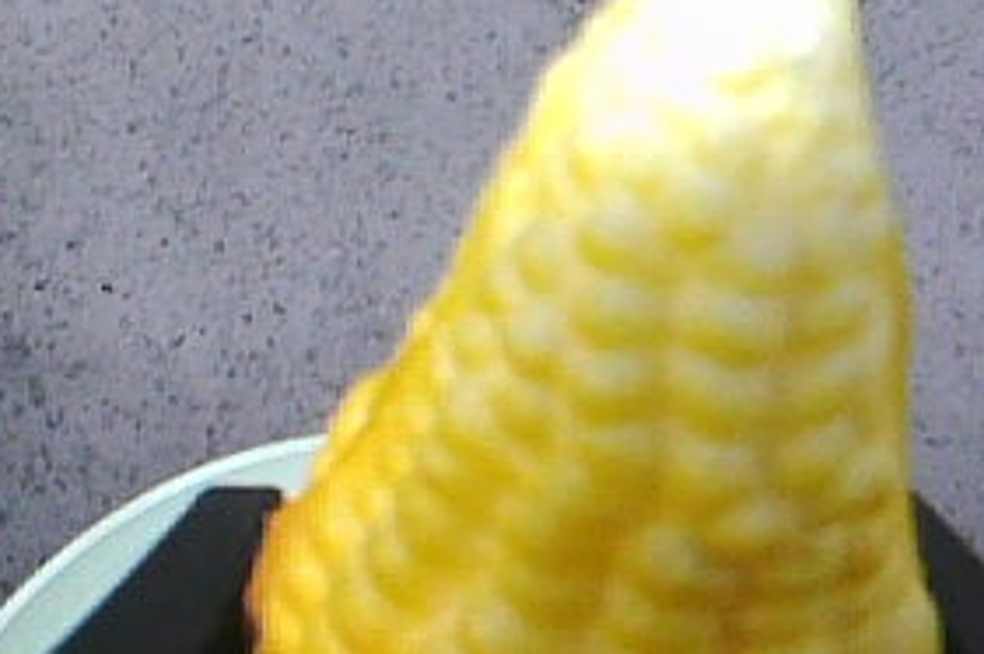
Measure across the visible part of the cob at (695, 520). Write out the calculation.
True size ≈ 3.4 cm
Edges: (307, 490), (911, 538)
Size in pixels = √((911 − 307)² + (538 − 490)²) = 606 px
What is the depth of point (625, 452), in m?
0.08
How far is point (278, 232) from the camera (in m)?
0.43
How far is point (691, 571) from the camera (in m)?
0.09
